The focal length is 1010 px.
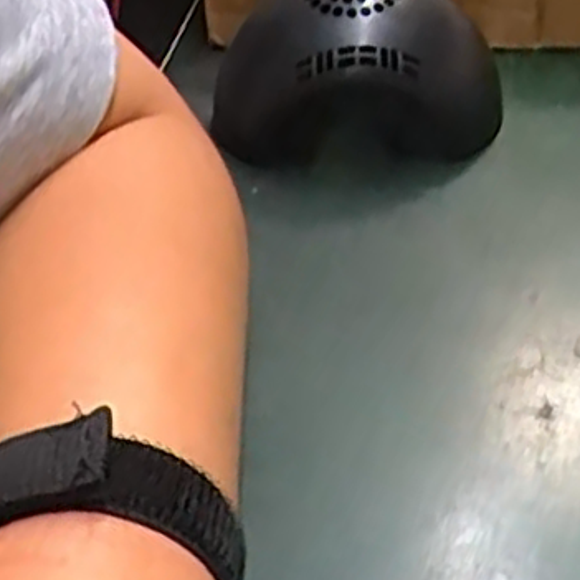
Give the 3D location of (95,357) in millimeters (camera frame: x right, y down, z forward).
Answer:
(-47, 16, 247)

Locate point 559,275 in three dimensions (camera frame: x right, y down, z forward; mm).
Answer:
(104, -6, 386)

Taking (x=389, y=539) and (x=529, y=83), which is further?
(x=529, y=83)

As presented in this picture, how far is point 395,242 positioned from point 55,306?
0.183 meters

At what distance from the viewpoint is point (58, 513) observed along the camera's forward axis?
217 millimetres

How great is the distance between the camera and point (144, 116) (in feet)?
1.035

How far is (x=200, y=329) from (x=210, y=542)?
0.185ft

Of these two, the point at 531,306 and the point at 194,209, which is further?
the point at 531,306

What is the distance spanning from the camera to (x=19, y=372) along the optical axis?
0.246 meters

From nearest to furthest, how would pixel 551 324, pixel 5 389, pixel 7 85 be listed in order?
pixel 5 389 < pixel 7 85 < pixel 551 324

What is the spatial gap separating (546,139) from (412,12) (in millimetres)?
83

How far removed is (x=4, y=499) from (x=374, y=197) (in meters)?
0.244

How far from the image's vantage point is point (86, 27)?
0.299m

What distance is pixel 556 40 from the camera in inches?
19.74

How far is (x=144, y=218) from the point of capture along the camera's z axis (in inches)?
11.35

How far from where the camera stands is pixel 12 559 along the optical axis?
0.211 metres

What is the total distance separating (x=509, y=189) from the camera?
418 millimetres

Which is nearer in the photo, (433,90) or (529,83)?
(433,90)

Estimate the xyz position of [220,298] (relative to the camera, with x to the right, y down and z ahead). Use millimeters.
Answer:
(-19, 2, 274)

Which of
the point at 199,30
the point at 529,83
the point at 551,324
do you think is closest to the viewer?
the point at 551,324

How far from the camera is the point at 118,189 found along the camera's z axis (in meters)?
0.294

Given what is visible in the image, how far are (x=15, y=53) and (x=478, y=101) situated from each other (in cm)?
23.2

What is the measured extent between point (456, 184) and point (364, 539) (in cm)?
18.3
